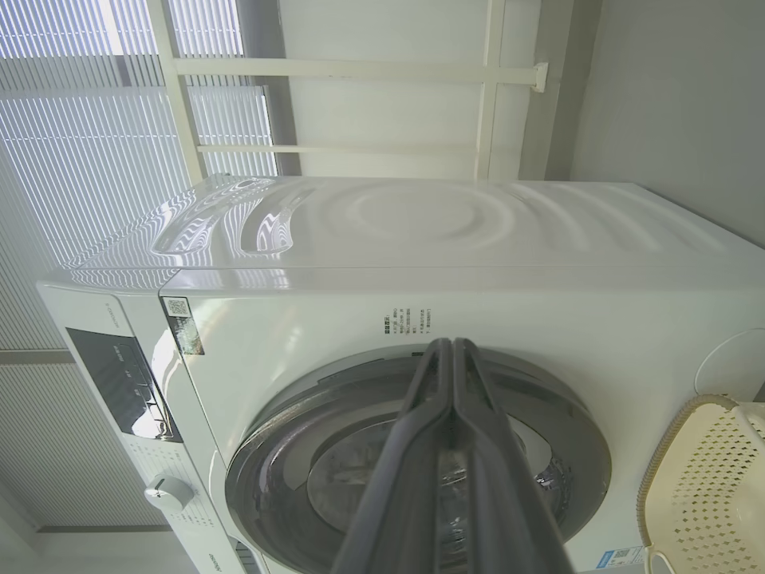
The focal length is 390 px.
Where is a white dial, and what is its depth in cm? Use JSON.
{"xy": [167, 492], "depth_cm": 47.0}
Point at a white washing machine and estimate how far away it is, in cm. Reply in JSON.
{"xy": [248, 315], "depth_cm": 35.6}
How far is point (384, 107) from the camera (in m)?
1.031
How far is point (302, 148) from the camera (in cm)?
106.2
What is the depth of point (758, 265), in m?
0.430
